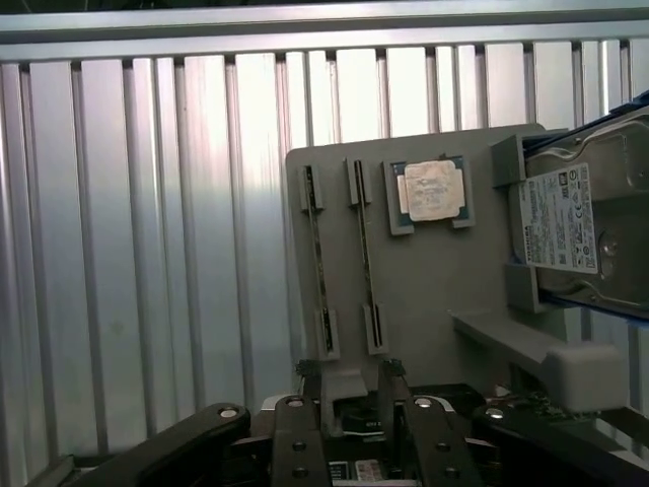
Input: Say the depth of the spot at pixel [499, 222].
Output: Around 0.315 metres.
Input: Tell me the distance from the viewpoint to the tray near [436, 295].
Output: Roughly 0.314 metres from the viewpoint.
Input: Give me the direct distance from the spot at pixel [325, 266] to the spot at pixel [247, 244].
Output: They're about 0.064 metres apart.
Input: Along the viewing direction, how far away is the spot at pixel [238, 56]?
Output: The spot at pixel [238, 56] sits about 0.316 metres away.
Input: Measure how far the spot at pixel [238, 56] and the tray near [436, 295] are from each other.
Output: About 0.246 metres.
Input: Depth estimate for the spot at pixel [247, 244], please.
Output: 0.317 metres from the camera.
Input: camera to the spot at pixel [325, 266] distance pls
Output: Looks like 0.310 metres.
Input: Distance of the spot at pixel [334, 336] from the lens?
Output: About 0.296 metres from the camera.
